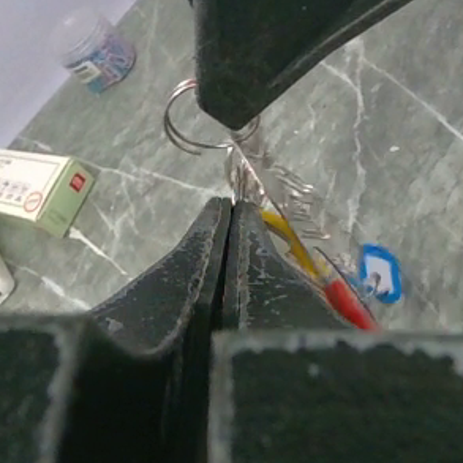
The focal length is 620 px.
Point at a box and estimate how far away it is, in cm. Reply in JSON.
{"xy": [32, 187], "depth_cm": 47.5}
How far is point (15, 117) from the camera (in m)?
0.622
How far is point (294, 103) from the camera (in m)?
0.449
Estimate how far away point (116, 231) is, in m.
0.457
